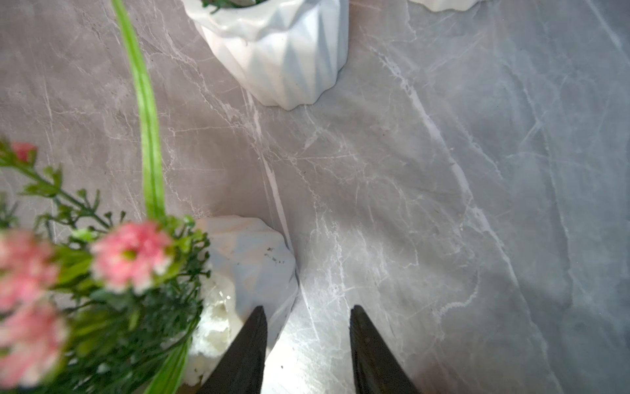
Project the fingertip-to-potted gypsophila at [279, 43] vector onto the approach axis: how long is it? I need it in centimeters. 7.0 cm
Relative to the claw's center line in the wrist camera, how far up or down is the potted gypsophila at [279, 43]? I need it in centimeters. 10.1 cm up
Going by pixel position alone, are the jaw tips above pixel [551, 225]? nope
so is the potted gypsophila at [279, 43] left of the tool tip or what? yep
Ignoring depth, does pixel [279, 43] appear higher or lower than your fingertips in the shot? higher
